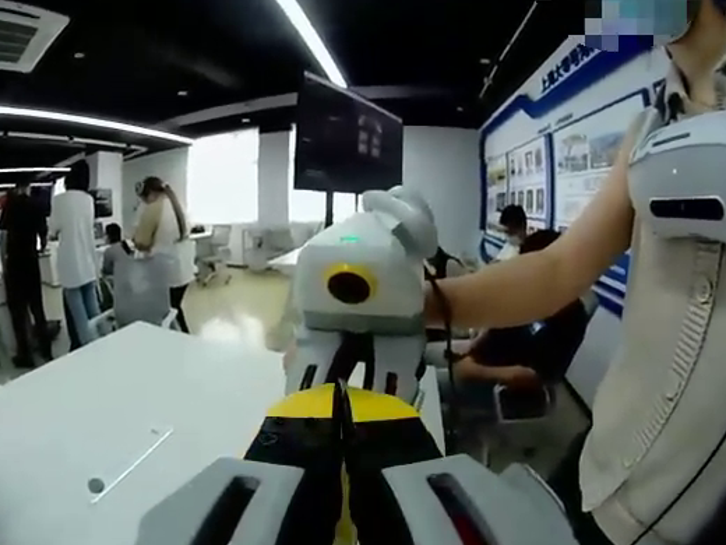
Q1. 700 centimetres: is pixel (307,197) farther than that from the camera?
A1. No.

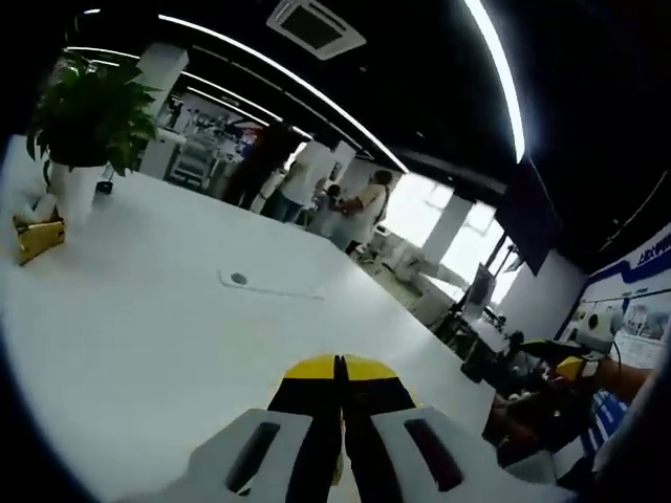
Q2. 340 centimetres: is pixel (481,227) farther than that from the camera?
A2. Yes.

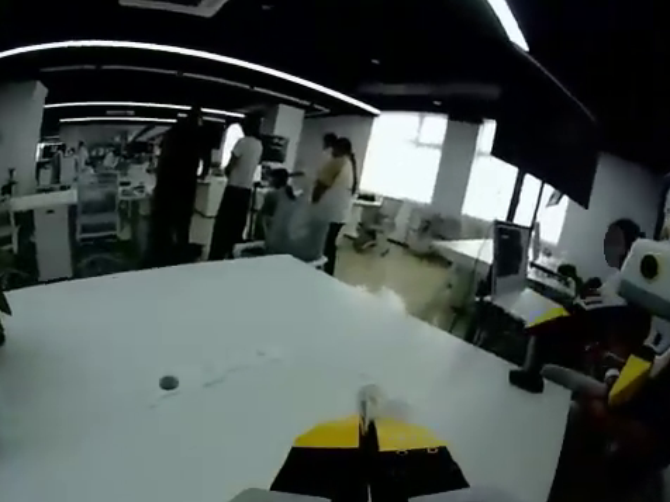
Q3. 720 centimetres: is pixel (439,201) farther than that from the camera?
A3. No.

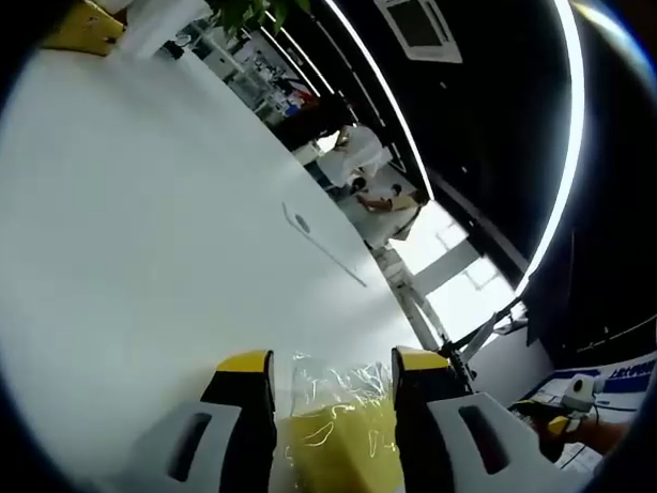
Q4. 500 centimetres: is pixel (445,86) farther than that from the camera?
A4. No.

